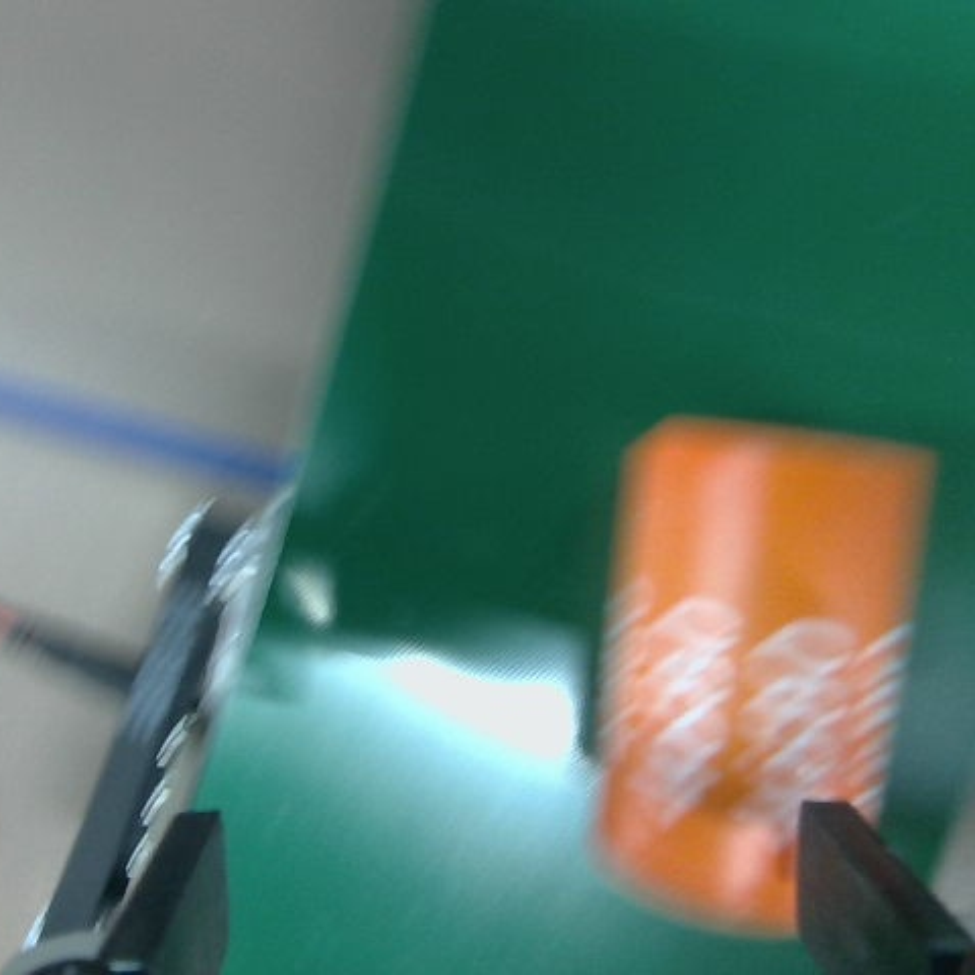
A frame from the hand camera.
Give the straight-line distance between the orange cylinder near column 770, row 539 and the tool tip. -> 0.068 meters
